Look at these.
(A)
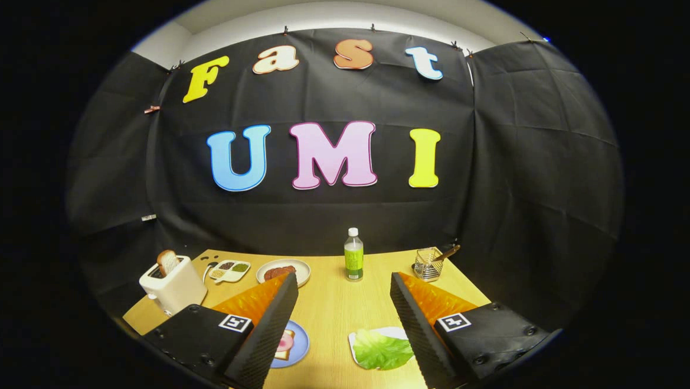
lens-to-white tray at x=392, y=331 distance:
34.6 cm
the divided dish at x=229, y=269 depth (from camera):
60.5 cm
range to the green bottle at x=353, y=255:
56.8 cm
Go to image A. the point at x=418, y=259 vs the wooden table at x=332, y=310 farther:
The point at x=418, y=259
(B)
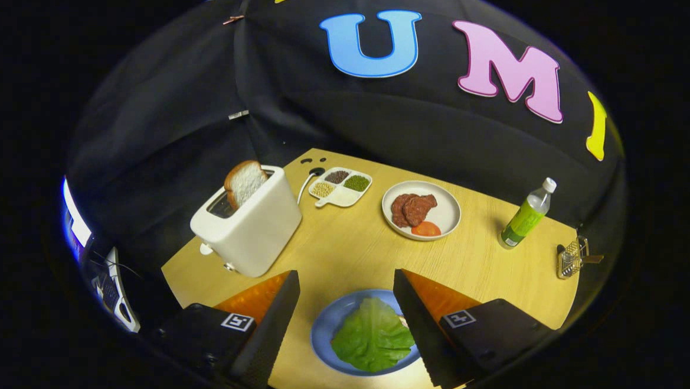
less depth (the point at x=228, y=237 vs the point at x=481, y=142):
The point at x=228, y=237
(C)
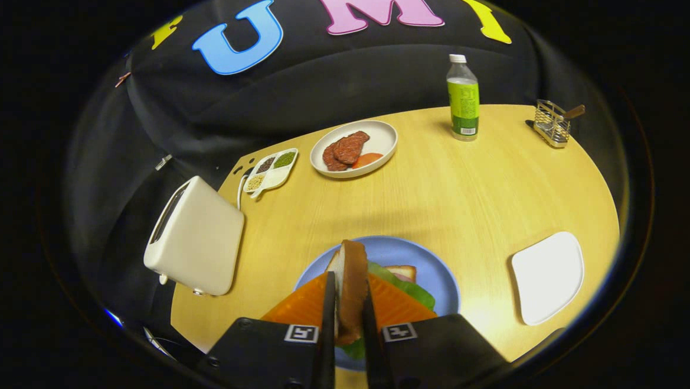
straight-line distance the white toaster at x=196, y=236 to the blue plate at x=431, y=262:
34.3 cm
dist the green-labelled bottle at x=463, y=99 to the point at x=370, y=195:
27.4 cm
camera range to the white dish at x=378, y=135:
44.0 cm
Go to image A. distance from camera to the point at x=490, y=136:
72.6 cm
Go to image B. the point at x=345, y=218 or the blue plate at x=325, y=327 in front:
The blue plate at x=325, y=327
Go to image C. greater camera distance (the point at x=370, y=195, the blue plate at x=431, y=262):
The point at x=370, y=195
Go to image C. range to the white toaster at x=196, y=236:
23.6 cm
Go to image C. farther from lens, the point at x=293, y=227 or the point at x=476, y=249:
The point at x=293, y=227
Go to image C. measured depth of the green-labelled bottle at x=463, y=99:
26.3 cm
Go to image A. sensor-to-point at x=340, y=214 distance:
82.5 cm
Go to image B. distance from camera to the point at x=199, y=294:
29.1 cm
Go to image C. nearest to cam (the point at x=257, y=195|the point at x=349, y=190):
The point at x=349, y=190
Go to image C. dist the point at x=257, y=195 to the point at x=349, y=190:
24.3 cm
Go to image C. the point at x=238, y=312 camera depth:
23.3 cm
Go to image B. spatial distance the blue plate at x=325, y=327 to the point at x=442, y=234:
32.8 cm
